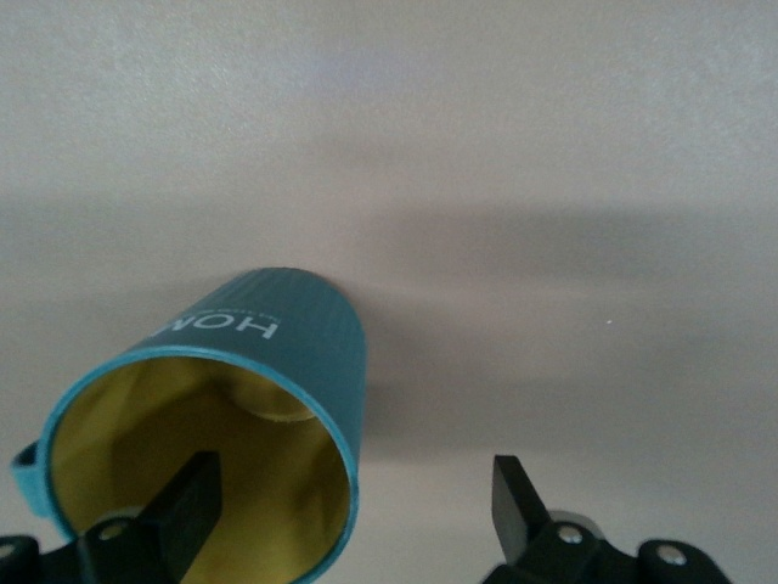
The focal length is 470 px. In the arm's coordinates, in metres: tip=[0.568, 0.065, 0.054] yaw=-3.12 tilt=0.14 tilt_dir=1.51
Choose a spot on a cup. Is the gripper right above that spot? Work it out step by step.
Cup: at (261, 352)
Where the gripper would land: (361, 465)
Offset right in the picture ~ -0.023 m
Offset up in the picture ~ 0.055 m
Picture right, in the arm's axes = (cos(yaw), sin(yaw)) = (cos(-3.12), sin(-3.12)) = (-1.000, -0.022)
Picture up, in the arm's axes = (-sin(yaw), cos(yaw)) = (0.022, -1.000)
Move = offset right * picture right + offset up * picture up = -0.023 * (-1.000, -0.022) + 0.055 * (0.022, -1.000) = (0.024, -0.054) m
Goal = tip + move = (0.568, 0.065) + (0.024, -0.054) = (0.592, 0.011) m
Length of the move = sqrt(0.024**2 + (-0.054)**2) = 0.059 m
Lined up (within 0.02 m)? 0.059 >= 0.02, so no
